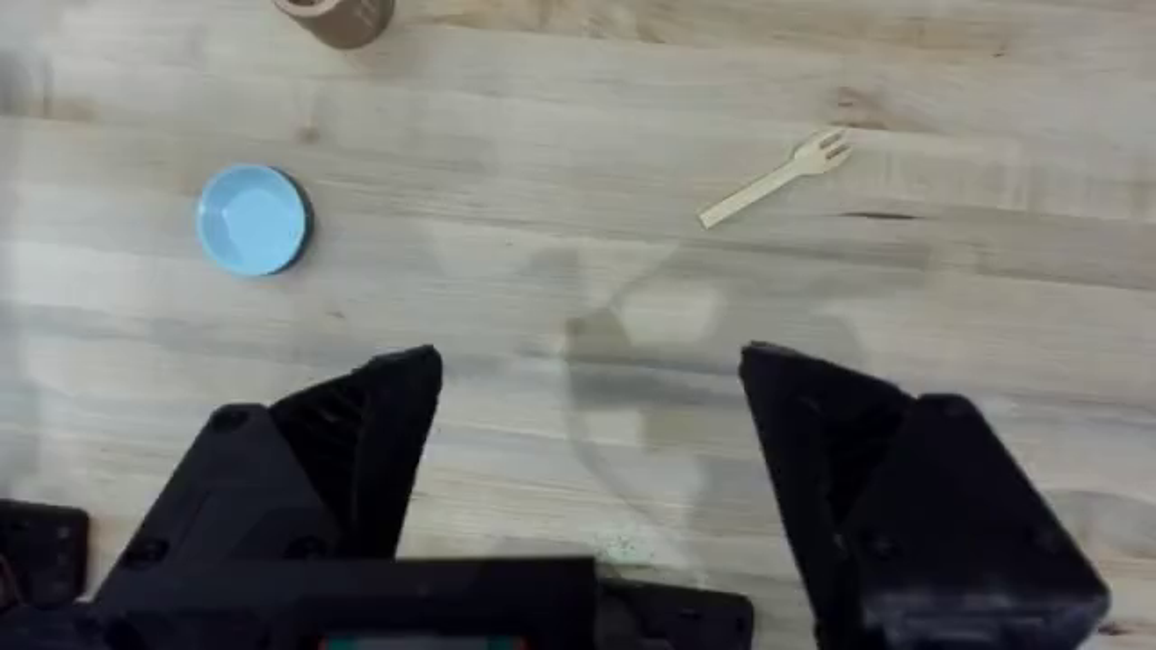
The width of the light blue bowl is 8 centimeters.
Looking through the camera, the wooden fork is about 45 centimeters away.
